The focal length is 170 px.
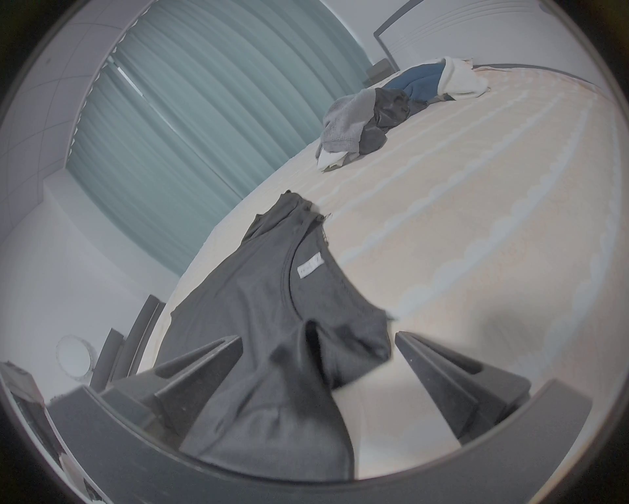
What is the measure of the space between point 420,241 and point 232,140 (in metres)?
1.646

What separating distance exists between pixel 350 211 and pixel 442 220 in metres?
0.113

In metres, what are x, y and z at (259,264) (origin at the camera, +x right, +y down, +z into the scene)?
(-0.089, 0.020, 0.266)

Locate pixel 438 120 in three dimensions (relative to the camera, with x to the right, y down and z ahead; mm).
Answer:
(239, -253, 229)

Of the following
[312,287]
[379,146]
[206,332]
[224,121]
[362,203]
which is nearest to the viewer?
[312,287]

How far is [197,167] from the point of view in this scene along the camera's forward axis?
50.81 inches

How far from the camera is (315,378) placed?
0.329 feet

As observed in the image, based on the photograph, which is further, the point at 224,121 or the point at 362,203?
the point at 224,121

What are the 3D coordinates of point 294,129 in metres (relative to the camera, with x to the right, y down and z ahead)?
(-0.165, -1.030, 1.230)

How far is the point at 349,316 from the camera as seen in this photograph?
0.400ft

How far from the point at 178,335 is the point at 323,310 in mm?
420

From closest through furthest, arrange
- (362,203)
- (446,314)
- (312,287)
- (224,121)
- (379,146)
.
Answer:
(446,314), (312,287), (362,203), (379,146), (224,121)

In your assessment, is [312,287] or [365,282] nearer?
[365,282]

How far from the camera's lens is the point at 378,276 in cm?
13.1

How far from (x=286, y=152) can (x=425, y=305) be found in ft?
5.148

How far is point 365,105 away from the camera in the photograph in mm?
291

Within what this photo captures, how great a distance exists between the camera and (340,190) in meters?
0.269

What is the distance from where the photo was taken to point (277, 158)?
1.360 meters

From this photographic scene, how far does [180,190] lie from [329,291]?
1.965m

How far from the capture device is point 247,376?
0.137 m

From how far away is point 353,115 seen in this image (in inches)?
11.20

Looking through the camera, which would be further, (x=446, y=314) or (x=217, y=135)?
(x=217, y=135)

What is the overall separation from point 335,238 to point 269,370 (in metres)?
0.152
